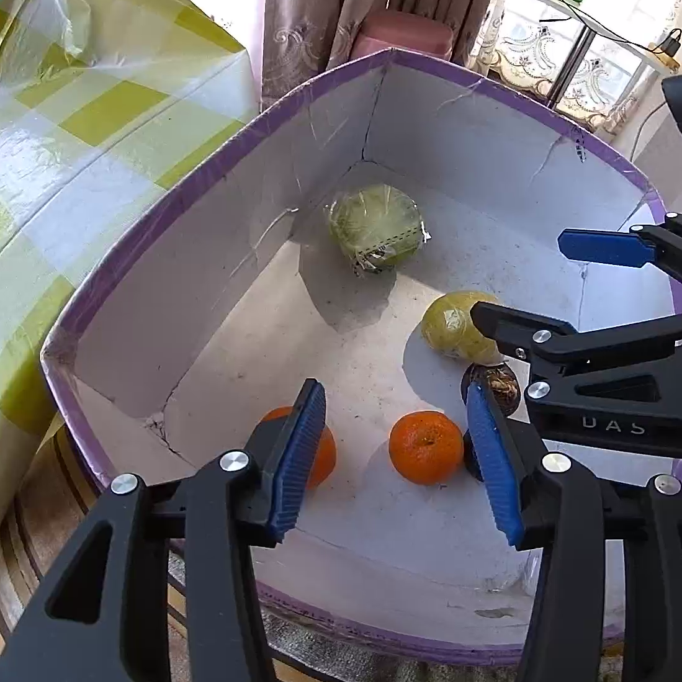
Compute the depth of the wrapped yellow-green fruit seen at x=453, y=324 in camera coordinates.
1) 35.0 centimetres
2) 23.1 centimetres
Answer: 2) 23.1 centimetres
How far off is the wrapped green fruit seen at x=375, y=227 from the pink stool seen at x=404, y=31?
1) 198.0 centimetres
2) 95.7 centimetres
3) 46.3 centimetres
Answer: 2) 95.7 centimetres
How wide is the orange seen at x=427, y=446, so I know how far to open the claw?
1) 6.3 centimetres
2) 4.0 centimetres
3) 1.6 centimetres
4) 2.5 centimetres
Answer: 2) 4.0 centimetres
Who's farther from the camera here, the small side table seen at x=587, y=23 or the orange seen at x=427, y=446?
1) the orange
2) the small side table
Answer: 2) the small side table
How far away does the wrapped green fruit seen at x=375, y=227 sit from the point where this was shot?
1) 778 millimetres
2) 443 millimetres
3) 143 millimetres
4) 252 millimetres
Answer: 4) 252 millimetres
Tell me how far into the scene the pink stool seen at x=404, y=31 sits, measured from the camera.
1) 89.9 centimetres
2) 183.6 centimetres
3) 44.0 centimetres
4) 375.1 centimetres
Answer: 1) 89.9 centimetres
